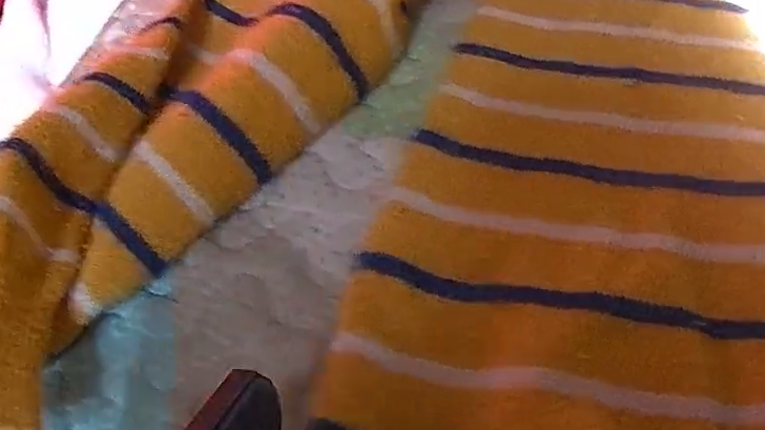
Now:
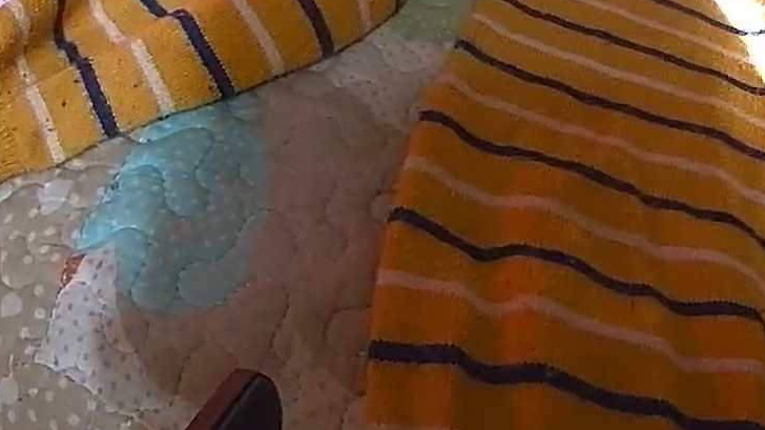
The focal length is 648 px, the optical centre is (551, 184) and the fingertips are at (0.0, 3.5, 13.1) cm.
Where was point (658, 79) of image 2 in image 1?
[713, 121]
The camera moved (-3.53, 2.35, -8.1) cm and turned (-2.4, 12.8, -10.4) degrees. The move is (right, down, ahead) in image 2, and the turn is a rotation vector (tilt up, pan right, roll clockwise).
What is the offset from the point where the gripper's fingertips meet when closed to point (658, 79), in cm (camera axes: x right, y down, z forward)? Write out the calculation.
Same point in image 1: (713, 121)
Lens distortion: small
Corrected for the turn = (713, 121) rotated by (2.4, -12.8, 10.4) degrees = (577, 113)
Disparity in x = 577 − 658 = -81 px
Pixels from centre = 577 − 551 = 26 px
Depth = (focal length × move right − pixels from centre × move ahead) / disparity = (648 × (-3.53) − 26 × (-8.1)) / (-81) = (-2287.44 − (-210.6)) / (-81) = -2076.84 / (-81) = 25.6 cm
Right of the camera = (x − centre x) × depth / focal length = (658 − 551) × 25.6 / 648 = 4.2 cm
Down from the camera = (y − centre y) × depth / focal length = (79 − 184) × 25.6 / 648 = -4.1 cm
Offset = (right, down, depth) − fingertips = (4.2, -4.1, 25.6) − (0.0, 3.5, 13.1) = (4.2, -7.6, 12.5) cm
Between the fingers? no
